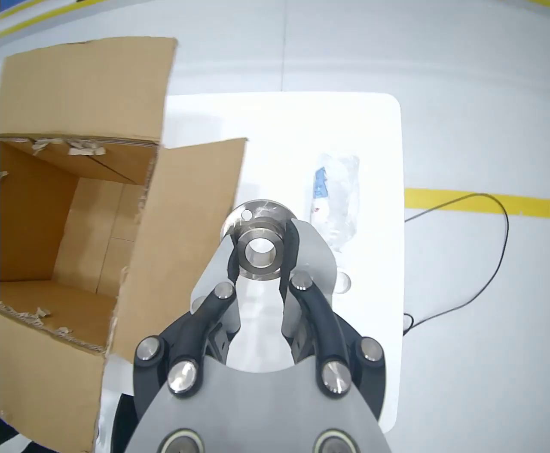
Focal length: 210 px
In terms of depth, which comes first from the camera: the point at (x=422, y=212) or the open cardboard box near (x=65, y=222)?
The open cardboard box near (x=65, y=222) is closer to the camera.

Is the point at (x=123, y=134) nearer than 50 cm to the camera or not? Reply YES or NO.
YES

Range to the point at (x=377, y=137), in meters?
0.371 m.

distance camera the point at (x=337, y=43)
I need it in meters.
About 1.117 m from the camera.

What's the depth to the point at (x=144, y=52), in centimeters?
It's 22.5 cm away.

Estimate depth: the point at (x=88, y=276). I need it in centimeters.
Maybe 38.3 cm.

